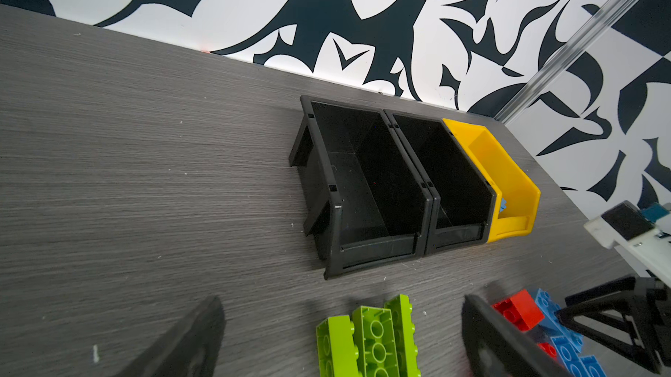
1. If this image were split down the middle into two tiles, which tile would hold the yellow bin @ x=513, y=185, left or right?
right
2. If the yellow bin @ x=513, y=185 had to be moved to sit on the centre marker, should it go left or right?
left
